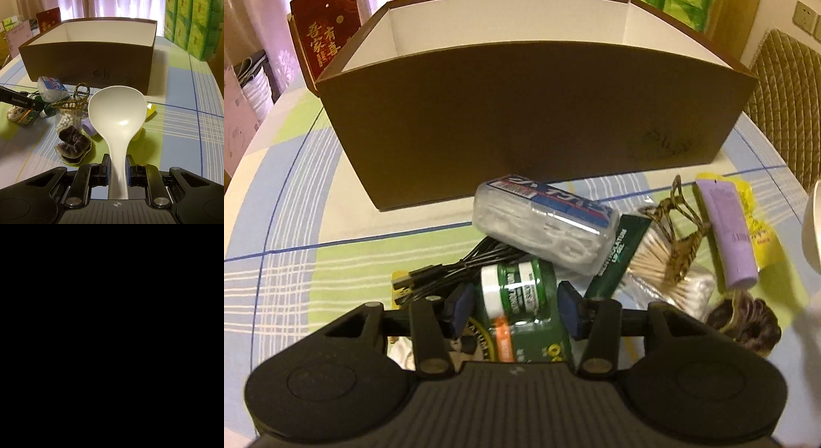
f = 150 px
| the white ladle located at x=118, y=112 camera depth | 171 millimeters |
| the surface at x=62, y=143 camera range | 218 millimeters |
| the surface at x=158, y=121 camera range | 282 millimeters |
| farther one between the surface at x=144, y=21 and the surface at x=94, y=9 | the surface at x=94, y=9 |
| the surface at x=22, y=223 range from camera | 35 millimeters |
